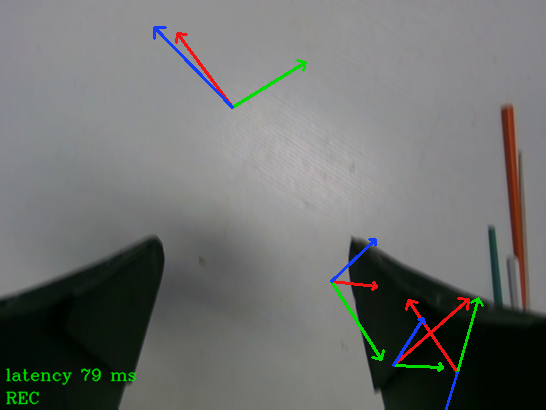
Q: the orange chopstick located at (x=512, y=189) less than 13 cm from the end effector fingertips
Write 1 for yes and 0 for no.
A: 0
